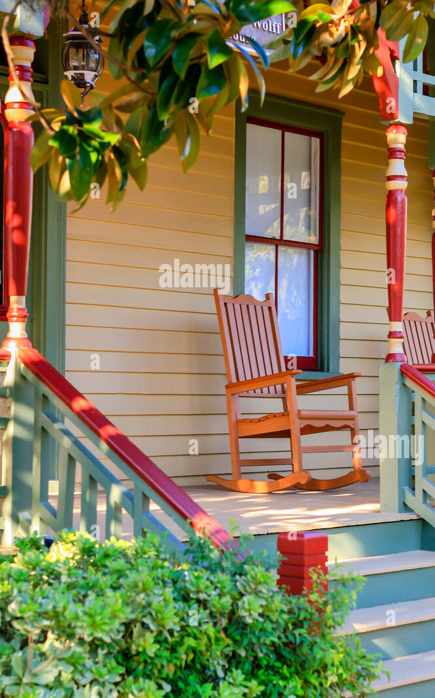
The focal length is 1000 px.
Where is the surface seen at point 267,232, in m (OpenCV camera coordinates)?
(0.34, -0.80, 6.86)

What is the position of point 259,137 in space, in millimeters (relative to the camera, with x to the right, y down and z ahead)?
(289, -1441, 6751)

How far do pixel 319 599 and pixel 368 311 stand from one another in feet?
15.4

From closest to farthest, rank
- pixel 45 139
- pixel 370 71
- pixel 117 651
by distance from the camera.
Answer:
pixel 45 139 < pixel 117 651 < pixel 370 71

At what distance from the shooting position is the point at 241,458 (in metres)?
6.51

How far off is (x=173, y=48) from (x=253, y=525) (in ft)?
8.72

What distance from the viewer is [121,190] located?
218cm

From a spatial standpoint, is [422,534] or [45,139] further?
[422,534]

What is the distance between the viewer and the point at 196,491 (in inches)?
228

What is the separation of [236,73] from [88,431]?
78.5 inches

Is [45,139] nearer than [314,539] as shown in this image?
Yes

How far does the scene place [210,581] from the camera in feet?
9.36

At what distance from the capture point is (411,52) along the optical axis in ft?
9.69

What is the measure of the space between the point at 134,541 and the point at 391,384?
7.99 ft

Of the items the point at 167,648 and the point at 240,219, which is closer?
the point at 167,648

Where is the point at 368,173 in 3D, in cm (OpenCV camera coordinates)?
(113, -131, 747)

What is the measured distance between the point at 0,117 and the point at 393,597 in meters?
3.16

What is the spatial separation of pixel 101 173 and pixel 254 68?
1.62ft

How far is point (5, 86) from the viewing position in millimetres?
5265

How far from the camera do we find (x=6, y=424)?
3826 millimetres

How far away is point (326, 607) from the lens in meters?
2.97

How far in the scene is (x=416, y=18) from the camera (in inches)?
114

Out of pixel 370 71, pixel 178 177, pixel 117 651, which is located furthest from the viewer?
pixel 178 177
